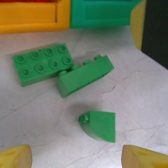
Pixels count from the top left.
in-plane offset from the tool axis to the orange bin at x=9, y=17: left: 6.6 cm; up: 7.3 cm
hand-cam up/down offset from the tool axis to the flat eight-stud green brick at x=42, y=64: up: 2.5 cm
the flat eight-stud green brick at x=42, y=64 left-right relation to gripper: left
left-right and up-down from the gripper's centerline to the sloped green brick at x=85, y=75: right: 1.0 cm; up: 1.5 cm
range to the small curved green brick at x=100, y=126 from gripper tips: 7.4 cm
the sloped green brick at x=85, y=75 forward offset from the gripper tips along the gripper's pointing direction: 9.4 cm
